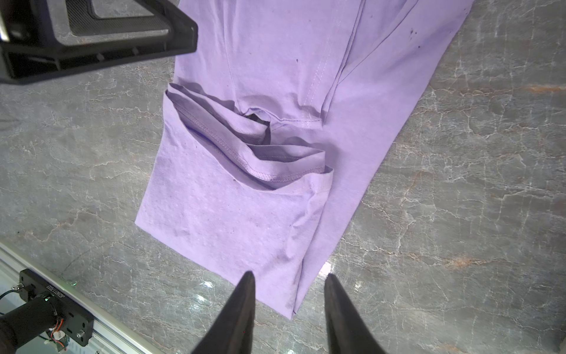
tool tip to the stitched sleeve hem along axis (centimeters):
15
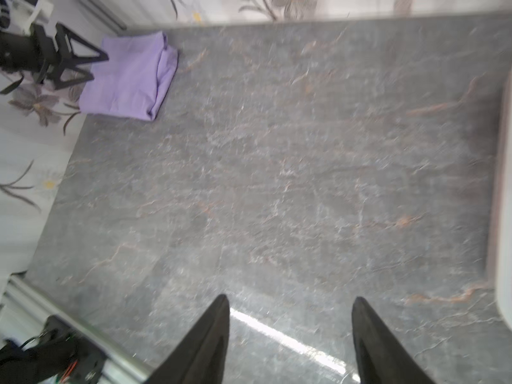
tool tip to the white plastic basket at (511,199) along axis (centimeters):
12
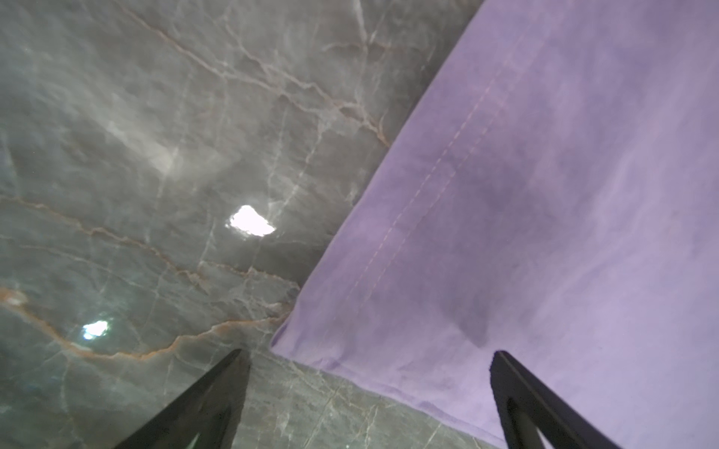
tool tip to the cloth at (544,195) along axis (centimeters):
2
